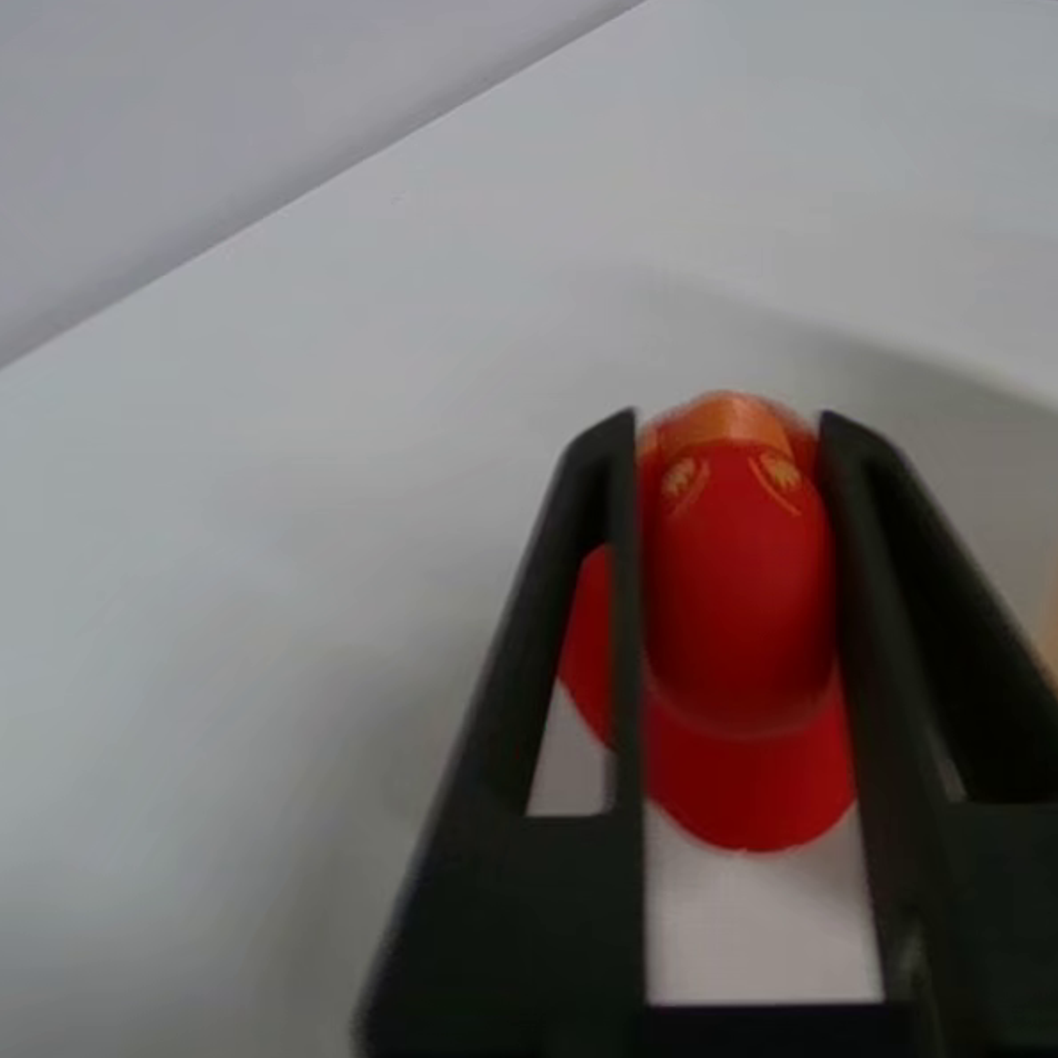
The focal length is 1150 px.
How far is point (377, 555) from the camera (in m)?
0.23
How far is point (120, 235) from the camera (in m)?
0.30
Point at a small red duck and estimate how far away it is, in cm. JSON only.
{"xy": [731, 614], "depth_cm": 11.5}
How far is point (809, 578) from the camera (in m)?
0.12
